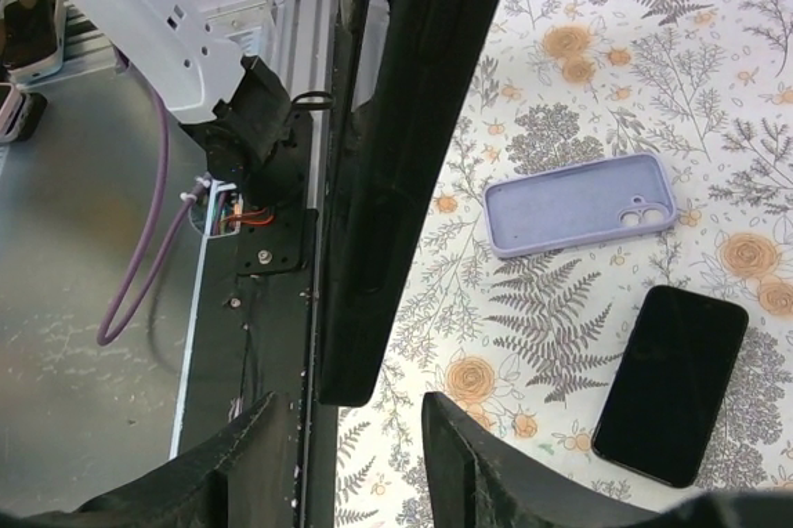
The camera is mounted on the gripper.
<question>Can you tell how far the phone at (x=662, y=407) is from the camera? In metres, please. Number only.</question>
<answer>0.396</answer>
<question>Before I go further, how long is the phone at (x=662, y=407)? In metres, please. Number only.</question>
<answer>0.146</answer>
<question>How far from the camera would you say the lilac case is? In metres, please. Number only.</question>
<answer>0.467</answer>
